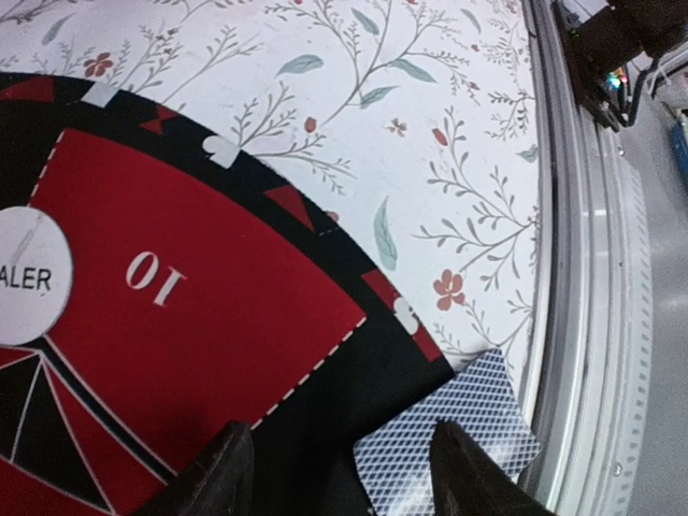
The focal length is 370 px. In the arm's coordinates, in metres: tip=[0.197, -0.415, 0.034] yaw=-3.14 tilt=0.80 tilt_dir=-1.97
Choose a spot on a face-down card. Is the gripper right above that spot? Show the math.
Face-down card: at (484, 404)
Where the gripper would land: (312, 422)
Offset right in the image ≈ 0.075 m
Offset up in the image ≈ 0.000 m
Image right, in the arm's axes = (cos(yaw), sin(yaw)) = (cos(-3.14), sin(-3.14)) = (-1.000, -0.002)
Image up, in the arm's axes = (-sin(yaw), cos(yaw)) = (0.002, -1.000)
Move = offset right × image right + offset up × image up = 0.075 × (-1.000, -0.002) + 0.000 × (0.002, -1.000) = (-0.075, 0.000) m
Target = tip + move = (0.197, -0.415) + (-0.075, 0.000) = (0.122, -0.415) m
Distance to move = √((-0.075)² + 0.000²) = 0.075 m
Lined up (within 0.02 m)? 0.075 ≥ 0.02, so no
